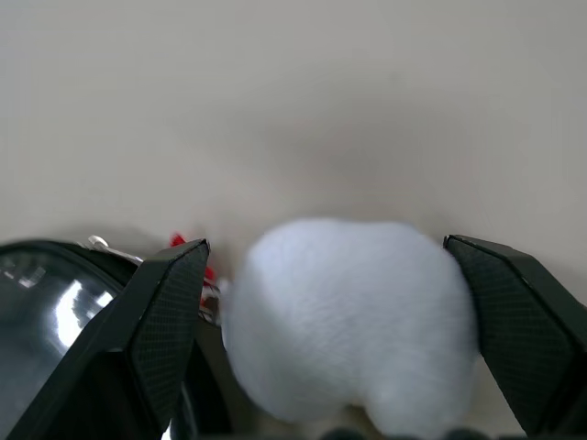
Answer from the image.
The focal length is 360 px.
Report the depth value at the white fluffy ball charm at <349, 321>.
(A) 0.08 m (B) 0.04 m
A
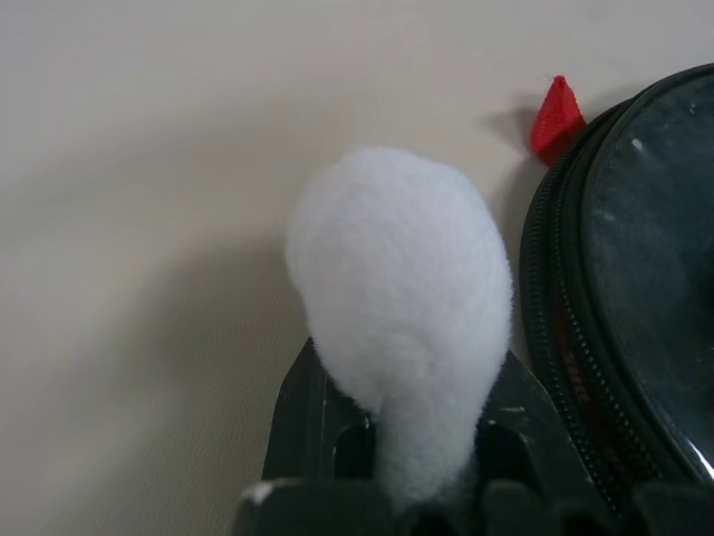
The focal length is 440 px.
Report the depth value at point <649, 467>.
(A) 0.33 m (B) 0.09 m (C) 0.17 m
B
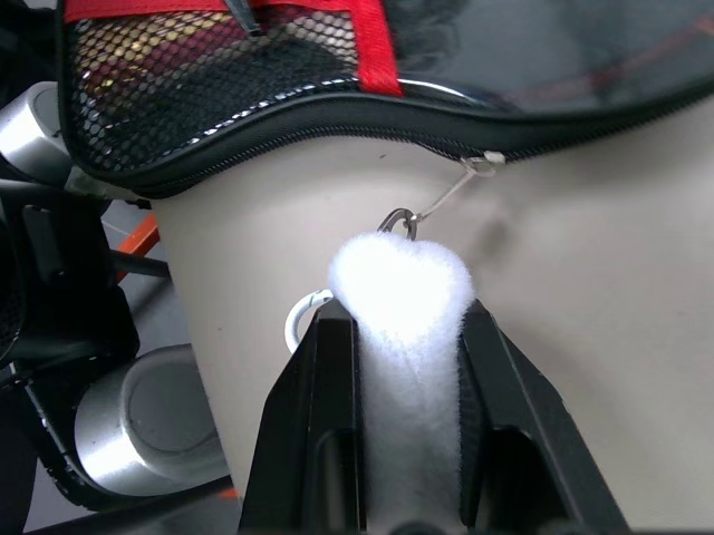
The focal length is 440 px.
Report the depth value at the white fluffy ball at <399, 290>.
(A) 0.04 m (B) 0.15 m (C) 0.02 m (D) 0.08 m
D
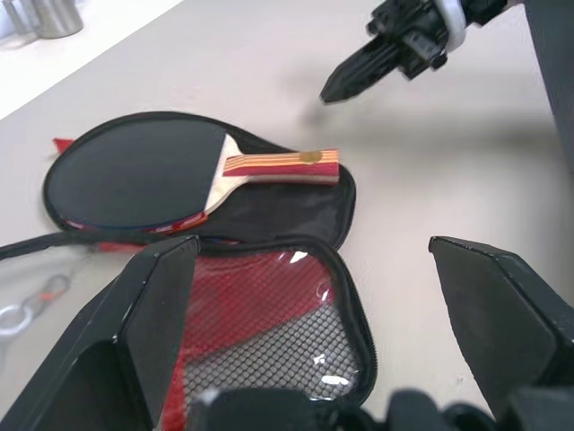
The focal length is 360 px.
Report the depth value at point <25, 32>.
(A) 0.57 m (B) 0.32 m
A
